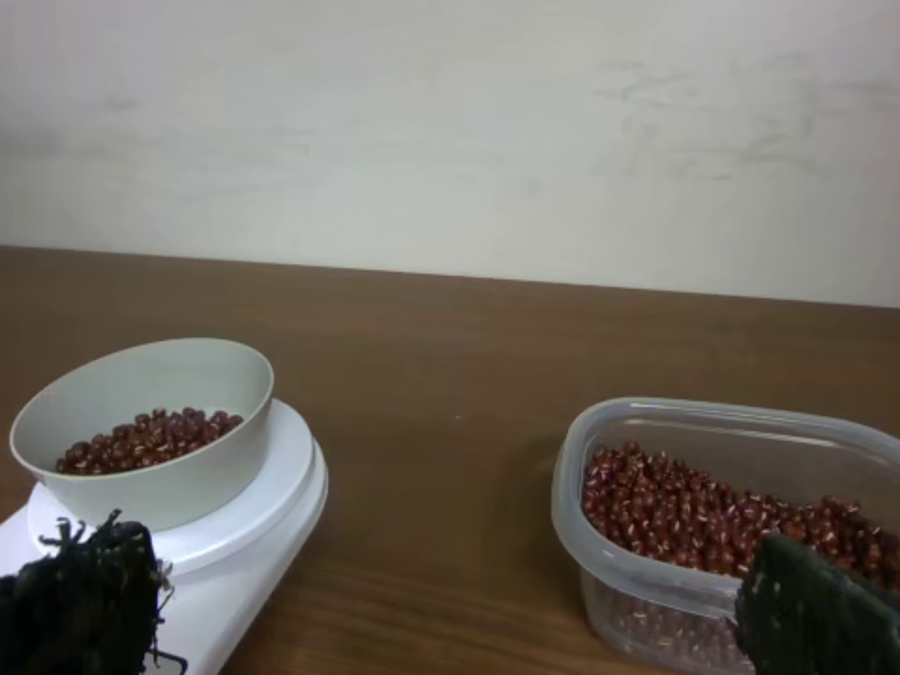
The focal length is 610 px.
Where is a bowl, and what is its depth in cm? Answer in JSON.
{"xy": [203, 374], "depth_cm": 35.5}
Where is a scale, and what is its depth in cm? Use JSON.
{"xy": [231, 550], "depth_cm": 28.3}
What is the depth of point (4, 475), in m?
0.382
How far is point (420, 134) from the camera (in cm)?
59.2
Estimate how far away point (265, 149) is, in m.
0.637
